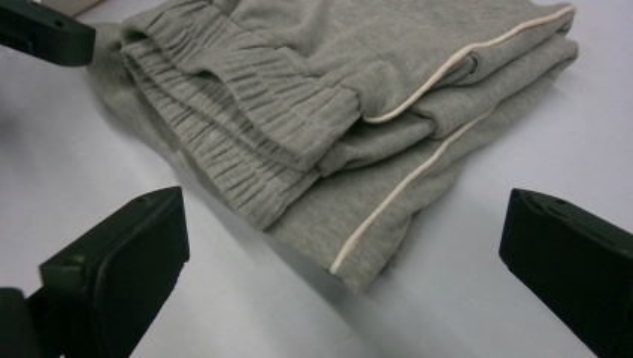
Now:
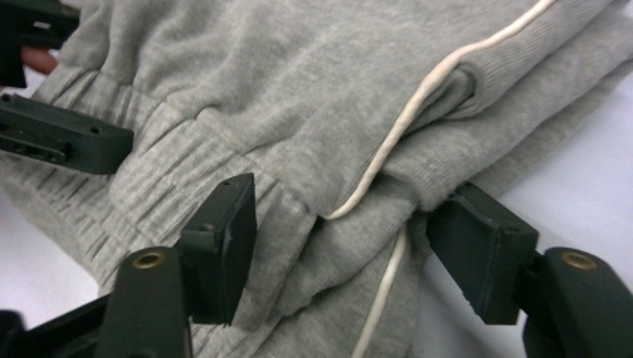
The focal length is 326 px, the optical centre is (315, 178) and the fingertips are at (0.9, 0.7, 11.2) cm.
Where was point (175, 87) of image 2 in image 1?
[261, 25]
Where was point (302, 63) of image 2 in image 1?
[352, 34]
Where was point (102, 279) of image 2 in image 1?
[187, 139]
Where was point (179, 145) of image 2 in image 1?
[264, 56]
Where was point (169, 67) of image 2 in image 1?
[259, 13]
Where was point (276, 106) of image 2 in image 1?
[331, 57]
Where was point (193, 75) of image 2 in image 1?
[273, 24]
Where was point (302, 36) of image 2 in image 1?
[352, 20]
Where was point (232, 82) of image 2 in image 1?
[306, 37]
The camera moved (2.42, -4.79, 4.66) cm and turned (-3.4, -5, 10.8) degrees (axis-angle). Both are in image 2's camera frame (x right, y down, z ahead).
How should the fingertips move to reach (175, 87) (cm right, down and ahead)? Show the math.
In image 1: (261, 25)
Lens distortion: small
With the camera's turn undone = (261, 25) rotated by (3.4, 5, -10.8) degrees = (259, 14)
Disparity in x = 259 - 175 = 84 px
Pixels from centre = 259 - 315 = -56 px
Depth = (focal length × move right - pixels from centre × move ahead) / disparity = (326 × 2.42 - (-56) × 4.66) / 84 = (788.92 - (-260.96)) / 84 = 1049.88 / 84 = 12.5 cm
Right of the camera = (x - centre x) × depth / focal length = (175 - 315) × 12.5 / 326 = -5.4 cm
Down from the camera = (y - centre y) × depth / focal length = (87 - 178) × 12.5 / 326 = -3.5 cm
Offset = (right, down, depth) - fingertips = (-5.4, -3.5, 12.5) - (0.9, 0.7, 11.2) = (-6.3, -4.2, 1.3) cm
Is that point where the fingertips would close? no
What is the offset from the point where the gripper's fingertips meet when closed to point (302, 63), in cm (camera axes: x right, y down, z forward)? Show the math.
In image 1: (352, 34)
Lens distortion: small
With the camera's turn undone = (352, 34) rotated by (3.4, 5, -10.8) degrees = (352, 1)
Disparity in y = 1 - 63 = -62 px
Pixels from centre = 1 - 178 = -177 px
Depth = (focal length × move down - pixels from centre × move ahead) / disparity = (326 × (-4.79) - (-177) × 4.66) / (-62) = (-1561.54 - (-824.82)) / (-62) = -736.72 / (-62) = 11.9 cm
Right of the camera = (x - centre x) × depth / focal length = (302 - 315) × 11.9 / 326 = -0.5 cm
Down from the camera = (y - centre y) × depth / focal length = (63 - 178) × 11.9 / 326 = -4.2 cm
Offset = (right, down, depth) - fingertips = (-0.5, -4.2, 11.9) - (0.9, 0.7, 11.2) = (-1.4, -4.9, 0.7) cm
Is that point where the fingertips would close? no
